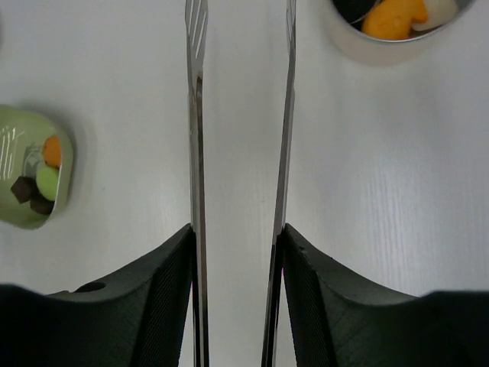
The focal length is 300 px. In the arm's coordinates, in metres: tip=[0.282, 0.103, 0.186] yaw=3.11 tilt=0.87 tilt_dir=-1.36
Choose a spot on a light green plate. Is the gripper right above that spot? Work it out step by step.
Light green plate: at (24, 130)
Where the gripper would land: (282, 200)
Gap right in the image: about -0.334 m
Gap up in the image: about 0.081 m
Image right, in the arm's axes = (cos(yaw), sin(yaw)) = (cos(3.11), sin(3.11)) = (-1.000, 0.032)
Image up, in the arm's axes = (-sin(yaw), cos(yaw)) = (-0.032, -1.000)
Move = gap right * image right + gap up * image up = -0.334 * (-1.000, 0.032) + 0.081 * (-0.032, -1.000) = (0.331, -0.092) m
Goal = tip + move = (0.282, 0.103) + (0.331, -0.092) = (0.613, 0.011) m
Length of the move = sqrt(0.331^2 + (-0.092)^2) = 0.344 m
Lined up (within 0.02 m)? 0.344 >= 0.02, so no
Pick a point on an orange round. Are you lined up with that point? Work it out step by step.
Orange round: at (51, 149)
Where the gripper would land: (282, 200)
Gap right in the image: about -0.288 m
Gap up in the image: about 0.056 m
Image right, in the arm's axes = (cos(yaw), sin(yaw)) = (cos(3.11), sin(3.11)) = (-1.000, 0.032)
Image up, in the arm's axes = (-sin(yaw), cos(yaw)) = (-0.032, -1.000)
Move = gap right * image right + gap up * image up = -0.288 * (-1.000, 0.032) + 0.056 * (-0.032, -1.000) = (0.286, -0.065) m
Goal = tip + move = (0.282, 0.103) + (0.286, -0.065) = (0.568, 0.038) m
Length of the move = sqrt(0.286^2 + (-0.065)^2) = 0.293 m
Lined up (within 0.02 m)? 0.293 >= 0.02, so no
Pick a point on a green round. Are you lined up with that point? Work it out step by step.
Green round: at (48, 175)
Where the gripper would land: (282, 200)
Gap right in the image: about -0.289 m
Gap up in the image: about 0.023 m
Image right, in the arm's axes = (cos(yaw), sin(yaw)) = (cos(3.11), sin(3.11)) = (-1.000, 0.032)
Image up, in the arm's axes = (-sin(yaw), cos(yaw)) = (-0.032, -1.000)
Move = gap right * image right + gap up * image up = -0.289 * (-1.000, 0.032) + 0.023 * (-0.032, -1.000) = (0.288, -0.032) m
Goal = tip + move = (0.282, 0.103) + (0.288, -0.032) = (0.570, 0.071) m
Length of the move = sqrt(0.288^2 + (-0.032)^2) = 0.290 m
Lined up (within 0.02 m)? 0.290 >= 0.02, so no
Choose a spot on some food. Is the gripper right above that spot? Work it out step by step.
Food: at (24, 189)
Where the gripper would land: (282, 200)
Gap right in the image: about -0.324 m
Gap up in the image: about 0.005 m
Image right, in the arm's axes = (cos(yaw), sin(yaw)) = (cos(3.11), sin(3.11)) = (-1.000, 0.032)
Image up, in the arm's axes = (-sin(yaw), cos(yaw)) = (-0.032, -1.000)
Move = gap right * image right + gap up * image up = -0.324 * (-1.000, 0.032) + 0.005 * (-0.032, -1.000) = (0.324, -0.015) m
Goal = tip + move = (0.282, 0.103) + (0.324, -0.015) = (0.606, 0.088) m
Length of the move = sqrt(0.324^2 + (-0.015)^2) = 0.324 m
Lined up (within 0.02 m)? 0.324 >= 0.02, so no
